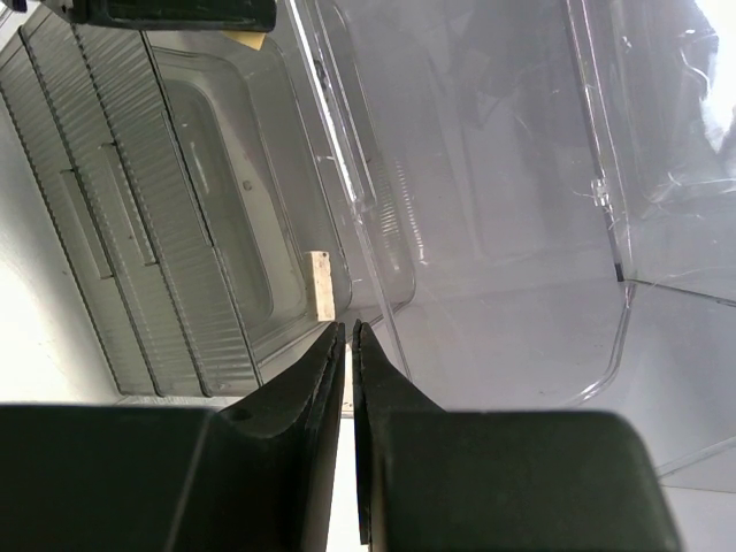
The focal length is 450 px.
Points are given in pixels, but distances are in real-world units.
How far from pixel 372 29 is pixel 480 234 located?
168 millimetres

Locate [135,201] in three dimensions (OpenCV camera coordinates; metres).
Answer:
(-0.129, -0.045, 0.248)

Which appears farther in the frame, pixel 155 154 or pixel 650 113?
pixel 650 113

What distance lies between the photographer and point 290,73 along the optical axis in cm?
36.8

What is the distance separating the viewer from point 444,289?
0.352 metres

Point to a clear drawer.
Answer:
(220, 173)

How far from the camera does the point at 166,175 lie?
23.0cm

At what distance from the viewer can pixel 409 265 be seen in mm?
365

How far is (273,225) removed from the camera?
1.408ft

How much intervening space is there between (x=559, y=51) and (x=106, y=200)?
286 mm

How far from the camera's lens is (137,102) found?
22.7 centimetres

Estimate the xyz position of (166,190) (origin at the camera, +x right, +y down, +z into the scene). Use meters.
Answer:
(-0.105, -0.048, 0.234)

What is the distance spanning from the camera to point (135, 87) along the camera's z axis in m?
0.224

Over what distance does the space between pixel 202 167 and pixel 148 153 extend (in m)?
0.168

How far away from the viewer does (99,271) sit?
284mm

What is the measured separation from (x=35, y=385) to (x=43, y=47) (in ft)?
0.674

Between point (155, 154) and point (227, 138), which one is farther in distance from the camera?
point (227, 138)

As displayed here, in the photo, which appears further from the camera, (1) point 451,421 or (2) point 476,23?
(2) point 476,23
